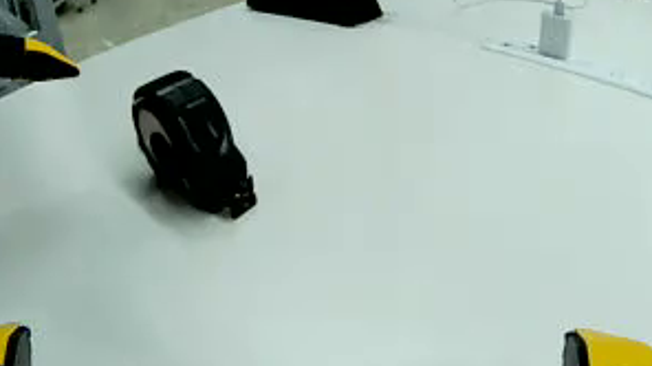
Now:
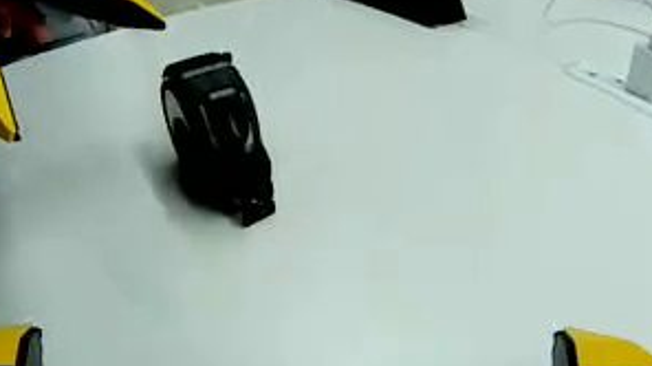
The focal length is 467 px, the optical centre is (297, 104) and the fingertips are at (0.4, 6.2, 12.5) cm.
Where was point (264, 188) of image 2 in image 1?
[244, 183]
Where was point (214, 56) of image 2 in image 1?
[178, 74]
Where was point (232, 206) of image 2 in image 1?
[218, 203]
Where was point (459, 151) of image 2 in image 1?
[402, 127]
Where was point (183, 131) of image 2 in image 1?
[162, 144]
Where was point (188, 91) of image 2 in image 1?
[165, 106]
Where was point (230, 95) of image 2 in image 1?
[203, 103]
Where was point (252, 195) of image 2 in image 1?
[234, 190]
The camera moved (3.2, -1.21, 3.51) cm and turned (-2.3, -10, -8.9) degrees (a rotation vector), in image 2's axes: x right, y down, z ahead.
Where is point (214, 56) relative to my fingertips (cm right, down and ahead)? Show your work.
In image 1: (178, 74)
Lens distortion: small
Corrected for the turn = (178, 74) rotated by (2.3, 10, 8.9) degrees = (269, 45)
Disparity in x = 269 - 214 = 55 px
Pixels from centre = 269 - 297 = -28 px
Depth = (focal length * move right - pixels from centre * move ahead) / disparity = (467 * 3.2 - (-28) * 3.51) / 55 = (1494.4 - (-98.28)) / 55 = 1592.68 / 55 = 29.0 cm
Right of the camera = (x - centre x) * depth / focal length = (214 - 297) * 29.0 / 467 = -5.2 cm
Down from the camera = (y - centre y) * depth / focal length = (56 - 104) * 29.0 / 467 = -3.0 cm
From the fingertips = (right, down, depth) - fingertips = (-5.2, -3.0, 29.0) - (0.4, 6.2, 12.5) = (-5.6, -9.2, 16.5) cm
Between the fingers? no
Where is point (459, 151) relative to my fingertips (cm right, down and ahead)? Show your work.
In image 1: (402, 127)
Lens distortion: too large to triangulate
Depth by eye ~ 33.8 cm
Right of the camera ~ 12.3 cm
Down from the camera ~ 3.5 cm
From the fingertips = (right, down, depth) - fingertips = (12.3, 3.5, 33.8) - (0.4, 6.2, 12.5) = (11.9, -2.7, 21.3) cm
Between the fingers? no
